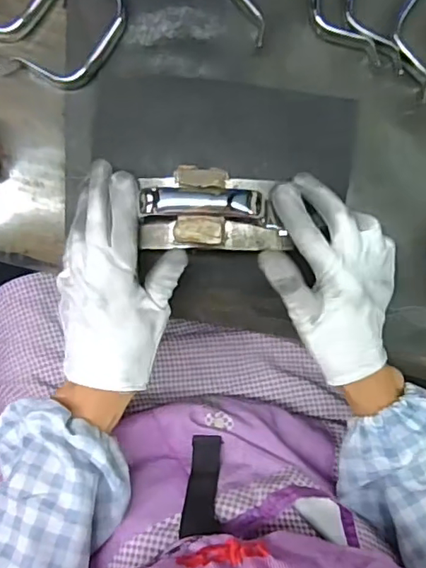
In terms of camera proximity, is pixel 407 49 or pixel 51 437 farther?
pixel 407 49

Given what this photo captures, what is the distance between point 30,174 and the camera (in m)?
0.46

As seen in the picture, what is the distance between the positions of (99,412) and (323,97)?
29.9 cm

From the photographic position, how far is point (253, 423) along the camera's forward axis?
17.96 inches

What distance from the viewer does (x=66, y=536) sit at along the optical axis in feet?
1.16

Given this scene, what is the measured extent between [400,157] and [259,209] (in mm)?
158

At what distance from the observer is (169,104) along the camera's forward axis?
0.44m

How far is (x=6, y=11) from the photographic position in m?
0.45

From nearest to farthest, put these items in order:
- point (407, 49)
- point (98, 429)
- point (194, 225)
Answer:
point (194, 225) < point (98, 429) < point (407, 49)

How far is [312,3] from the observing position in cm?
44.0

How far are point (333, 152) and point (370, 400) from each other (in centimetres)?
20.0

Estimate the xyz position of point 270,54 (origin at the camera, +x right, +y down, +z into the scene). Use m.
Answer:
(0.046, -0.178, 0.453)

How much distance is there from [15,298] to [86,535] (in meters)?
0.30

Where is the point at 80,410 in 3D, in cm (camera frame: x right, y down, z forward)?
(-9.8, 9.5, 39.5)

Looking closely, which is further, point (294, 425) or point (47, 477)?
point (294, 425)

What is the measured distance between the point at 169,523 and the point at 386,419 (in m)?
0.18

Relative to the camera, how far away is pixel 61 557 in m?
0.35

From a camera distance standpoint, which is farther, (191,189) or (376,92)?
(376,92)

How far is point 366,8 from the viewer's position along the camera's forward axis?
0.46 metres

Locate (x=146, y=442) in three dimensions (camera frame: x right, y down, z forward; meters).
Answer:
(-0.056, 0.137, 0.451)

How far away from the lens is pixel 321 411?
525 millimetres

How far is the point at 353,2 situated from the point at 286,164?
12.9cm

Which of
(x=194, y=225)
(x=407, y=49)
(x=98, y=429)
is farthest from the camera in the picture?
(x=407, y=49)
